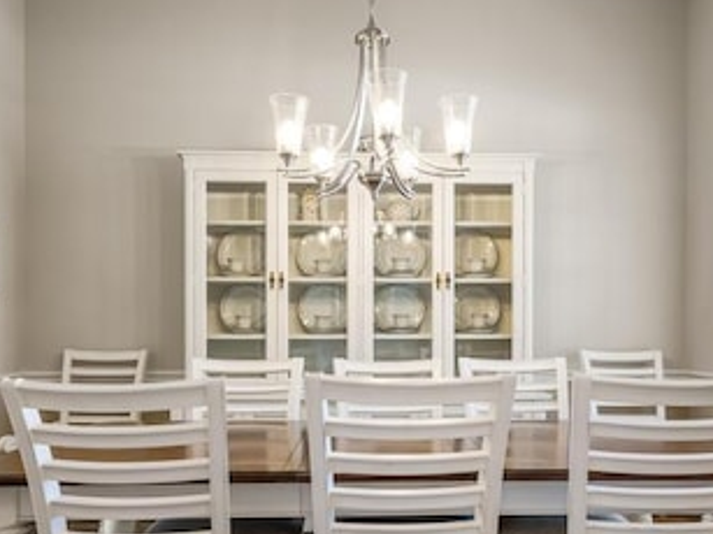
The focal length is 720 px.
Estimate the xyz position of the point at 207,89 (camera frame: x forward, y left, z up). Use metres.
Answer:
(4.13, 0.81, 0.96)

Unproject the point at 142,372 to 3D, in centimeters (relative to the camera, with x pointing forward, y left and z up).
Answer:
(378, 111, -56)

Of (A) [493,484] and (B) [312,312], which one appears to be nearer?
(A) [493,484]

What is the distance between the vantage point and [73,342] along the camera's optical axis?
4.00m

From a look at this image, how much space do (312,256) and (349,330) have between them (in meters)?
0.43

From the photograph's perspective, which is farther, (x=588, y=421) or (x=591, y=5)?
(x=591, y=5)

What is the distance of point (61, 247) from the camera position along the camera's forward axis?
4.06m

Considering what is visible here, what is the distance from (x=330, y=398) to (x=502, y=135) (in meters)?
2.98

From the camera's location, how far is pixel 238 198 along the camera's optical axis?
382 cm

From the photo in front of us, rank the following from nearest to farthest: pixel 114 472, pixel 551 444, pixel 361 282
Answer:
pixel 114 472
pixel 551 444
pixel 361 282

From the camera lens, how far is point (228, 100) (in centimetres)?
412

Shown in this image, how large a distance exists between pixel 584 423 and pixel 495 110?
2.93 meters

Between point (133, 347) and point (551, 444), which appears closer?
point (551, 444)

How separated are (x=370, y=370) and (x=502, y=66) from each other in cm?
217

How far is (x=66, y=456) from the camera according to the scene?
6.31 ft

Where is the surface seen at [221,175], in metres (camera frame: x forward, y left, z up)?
(3.76, 0.68, 0.45)

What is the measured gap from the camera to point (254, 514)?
1677 mm

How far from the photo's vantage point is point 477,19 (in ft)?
13.7

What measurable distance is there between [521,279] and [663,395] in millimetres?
2292

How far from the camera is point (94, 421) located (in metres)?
3.52

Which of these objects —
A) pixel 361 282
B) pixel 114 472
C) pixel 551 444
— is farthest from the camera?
pixel 361 282

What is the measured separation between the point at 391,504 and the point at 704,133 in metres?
3.24

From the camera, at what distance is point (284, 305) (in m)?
3.71
